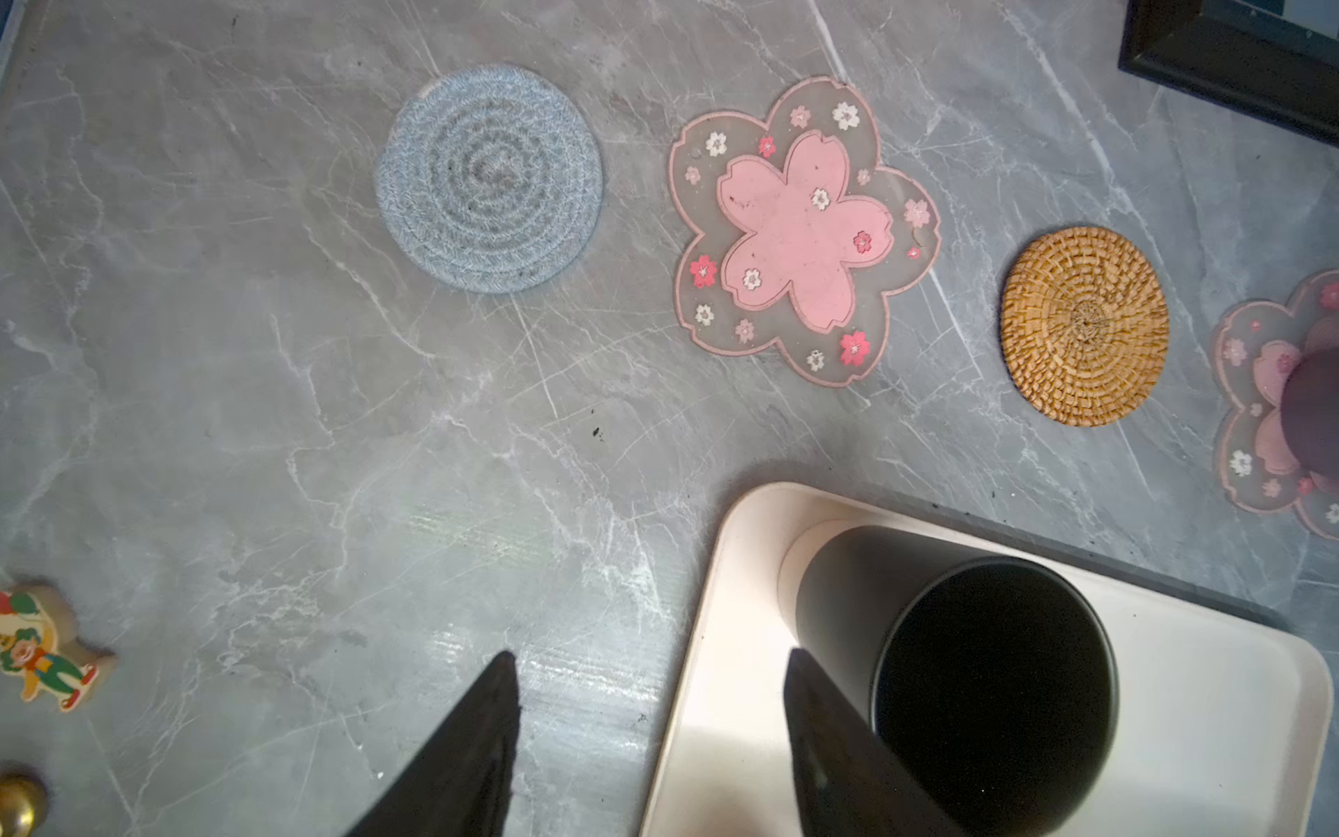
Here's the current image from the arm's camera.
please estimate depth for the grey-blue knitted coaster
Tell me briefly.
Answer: It's about 235 mm away.
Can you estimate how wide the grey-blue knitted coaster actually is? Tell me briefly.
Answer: Best guess: 110 mm.
